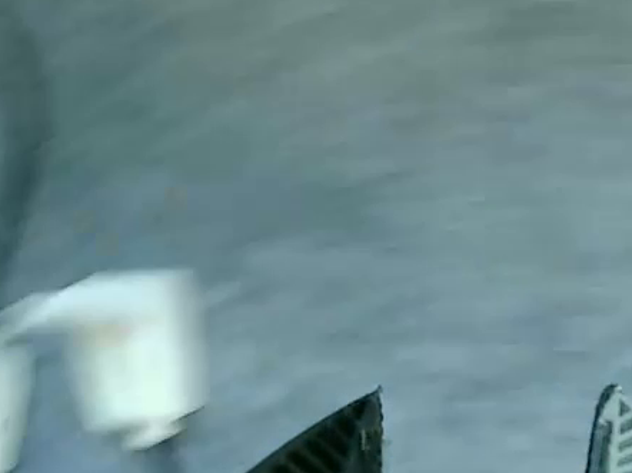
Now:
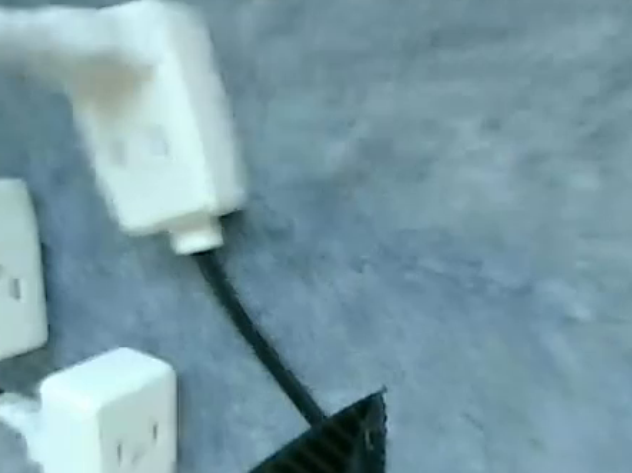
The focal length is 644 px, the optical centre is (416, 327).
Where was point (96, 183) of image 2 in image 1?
[80, 381]
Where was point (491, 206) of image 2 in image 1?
hidden
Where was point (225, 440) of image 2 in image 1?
out of view
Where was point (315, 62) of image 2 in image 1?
[266, 334]
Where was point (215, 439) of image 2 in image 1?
out of view
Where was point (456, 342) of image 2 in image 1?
out of view
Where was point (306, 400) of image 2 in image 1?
out of view
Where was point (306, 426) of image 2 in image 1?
out of view
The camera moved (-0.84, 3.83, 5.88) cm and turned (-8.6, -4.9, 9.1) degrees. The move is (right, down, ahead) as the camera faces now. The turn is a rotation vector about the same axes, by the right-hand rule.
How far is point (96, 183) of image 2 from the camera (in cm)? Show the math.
Same point in image 1: (80, 381)
Lens distortion: small
Corrected for the turn = (80, 381) rotated by (8.6, 4.9, -9.1) degrees = (154, 330)
Parallax in y = 330 - 183 = 147 px
Pixels from centre = 330 - 327 = 3 px
Depth = (focal length × move down - pixels from centre × move ahead) / parallax = (644 × 3.83 - 3 × 5.88) / 147 = (2466.52 - 17.64) / 147 = 2448.88 / 147 = 16.7 cm
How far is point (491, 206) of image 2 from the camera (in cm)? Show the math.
Same point in image 1: hidden, so can't triangulate
Estimated depth ≈ 14.9 cm
